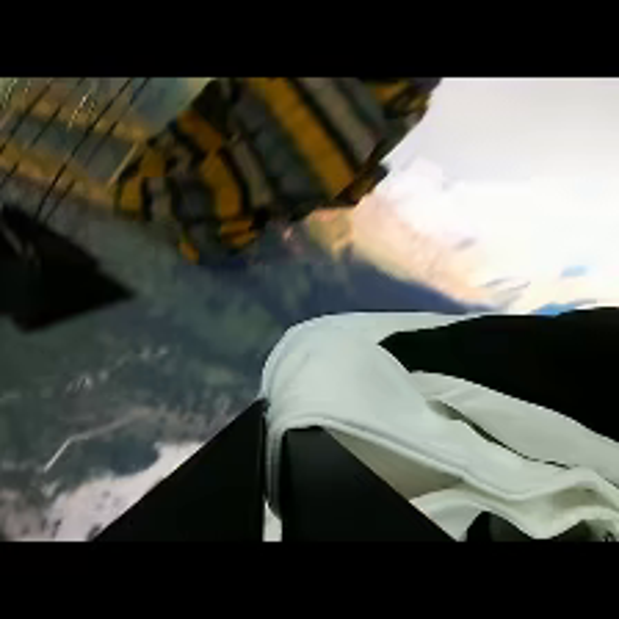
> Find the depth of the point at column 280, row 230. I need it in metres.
about 0.731 metres
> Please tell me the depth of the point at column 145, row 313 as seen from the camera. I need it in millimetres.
about 745 millimetres
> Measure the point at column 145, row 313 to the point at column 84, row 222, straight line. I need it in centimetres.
about 19.1 centimetres
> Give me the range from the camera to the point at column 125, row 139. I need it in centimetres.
about 88.4 centimetres
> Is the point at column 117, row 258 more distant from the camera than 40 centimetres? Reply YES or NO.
YES
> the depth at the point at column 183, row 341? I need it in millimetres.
about 711 millimetres
